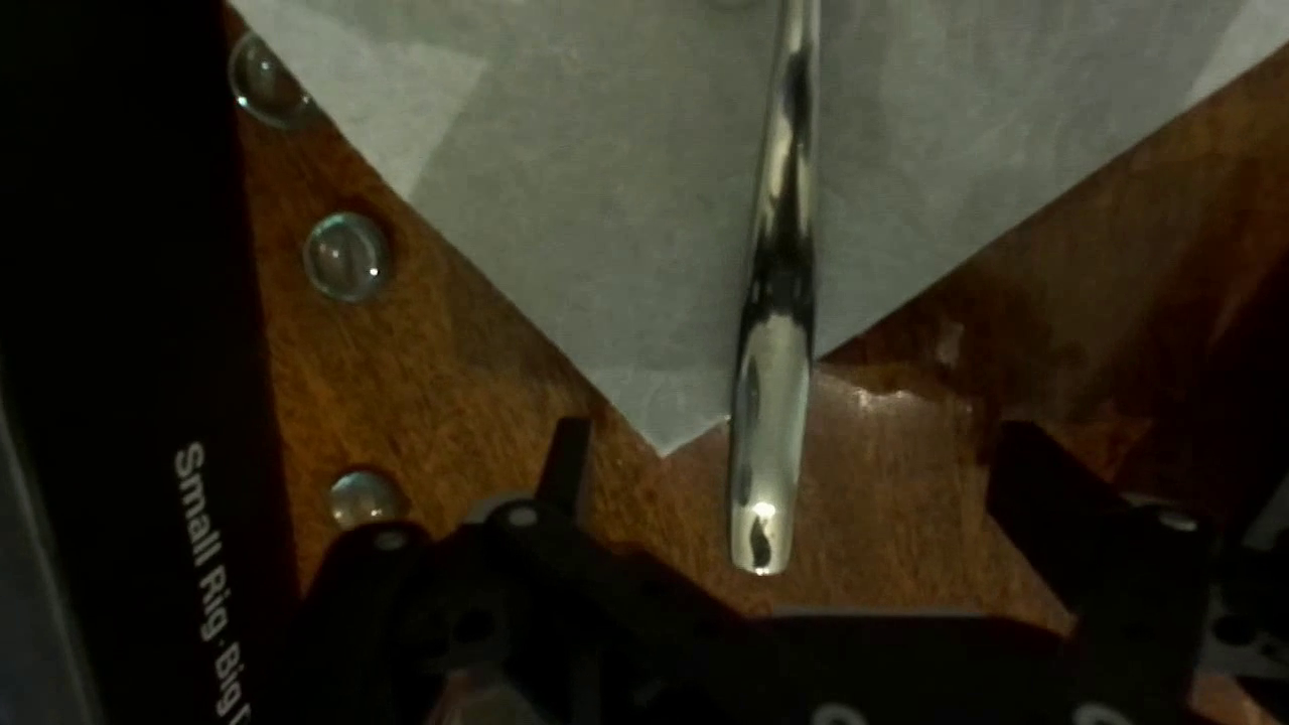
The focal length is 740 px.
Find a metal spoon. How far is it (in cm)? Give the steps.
Position in the image: (771, 432)
Edge pixels: (749, 283), (814, 290)
Size in pixels = sqrt((814 - 749)**2 + (290 - 283)**2) = 65 px
True size ~ 1.3 cm
Depth = focal length * true size / size in pixels = 740 * 1.3 / 65 = 14.8 cm
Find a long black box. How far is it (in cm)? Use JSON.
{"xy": [121, 351], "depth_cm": 12.6}
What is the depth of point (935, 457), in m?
0.168
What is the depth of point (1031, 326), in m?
0.155
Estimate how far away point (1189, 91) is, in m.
0.135
